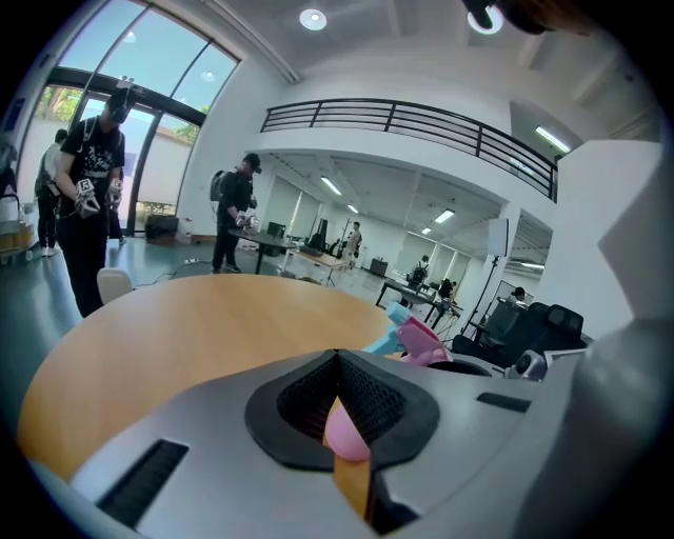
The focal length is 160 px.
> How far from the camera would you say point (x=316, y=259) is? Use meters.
about 2.61 metres
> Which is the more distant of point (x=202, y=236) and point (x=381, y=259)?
point (x=381, y=259)
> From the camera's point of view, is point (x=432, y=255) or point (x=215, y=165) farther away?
point (x=432, y=255)
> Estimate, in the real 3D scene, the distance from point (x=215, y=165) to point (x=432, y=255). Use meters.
about 5.96 metres
